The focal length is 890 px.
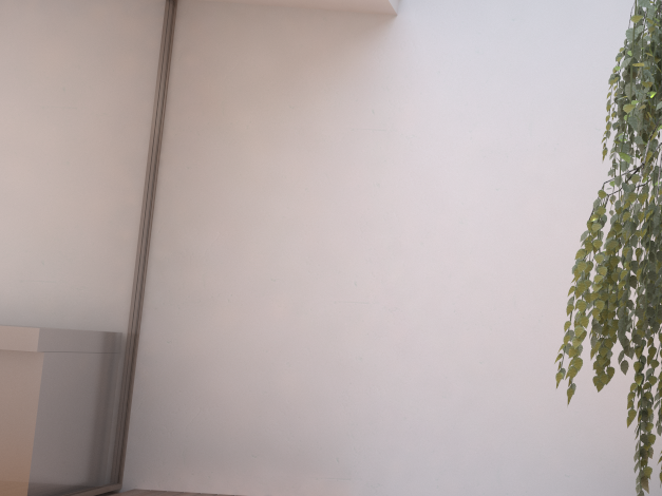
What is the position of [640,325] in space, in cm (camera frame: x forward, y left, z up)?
(176, -62, -16)

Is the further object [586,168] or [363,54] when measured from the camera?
[363,54]

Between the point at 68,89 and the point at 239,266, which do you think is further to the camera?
the point at 239,266

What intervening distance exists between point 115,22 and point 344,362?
6.09 ft

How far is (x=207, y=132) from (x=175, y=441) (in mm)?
1549

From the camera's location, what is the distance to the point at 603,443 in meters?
4.19

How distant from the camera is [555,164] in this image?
4.44 meters

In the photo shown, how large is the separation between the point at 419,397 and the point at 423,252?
2.38ft

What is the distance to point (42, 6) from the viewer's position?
13.6ft

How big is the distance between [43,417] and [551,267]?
228cm

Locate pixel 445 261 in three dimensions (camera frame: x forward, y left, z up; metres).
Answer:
(4.54, -0.55, -0.06)

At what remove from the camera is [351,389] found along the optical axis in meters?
4.60

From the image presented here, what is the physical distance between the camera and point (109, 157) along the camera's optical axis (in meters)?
4.62

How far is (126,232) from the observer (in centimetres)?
480

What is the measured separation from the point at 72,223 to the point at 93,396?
814 mm

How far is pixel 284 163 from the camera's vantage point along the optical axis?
4.84 meters

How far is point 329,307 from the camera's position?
184 inches

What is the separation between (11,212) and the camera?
402 cm

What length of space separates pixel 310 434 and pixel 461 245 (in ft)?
3.89

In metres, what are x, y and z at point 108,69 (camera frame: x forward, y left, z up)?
(4.58, 0.94, 0.79)

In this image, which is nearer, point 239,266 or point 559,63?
point 559,63
